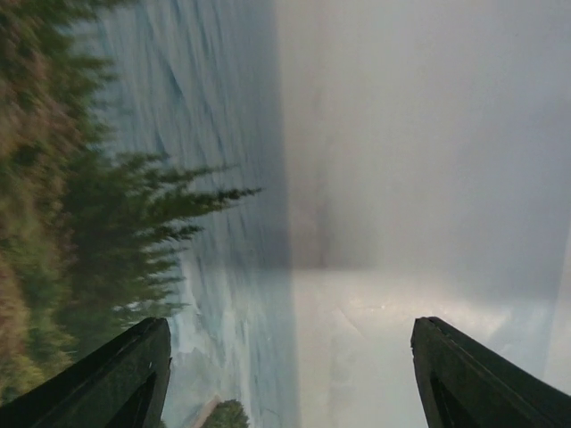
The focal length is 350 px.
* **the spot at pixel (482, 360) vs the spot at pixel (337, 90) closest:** spot at pixel (482, 360)
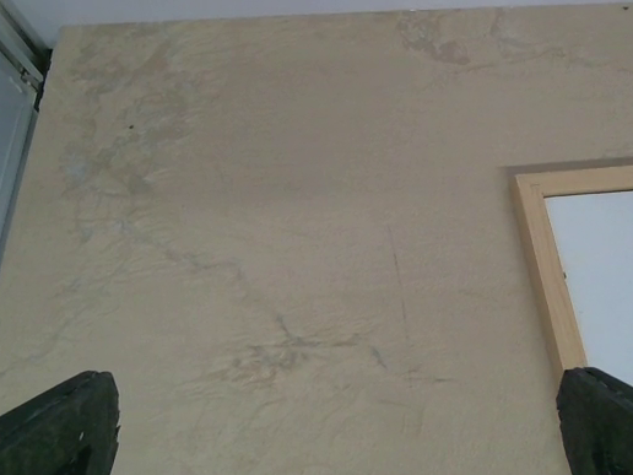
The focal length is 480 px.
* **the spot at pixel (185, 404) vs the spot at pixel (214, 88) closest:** spot at pixel (185, 404)
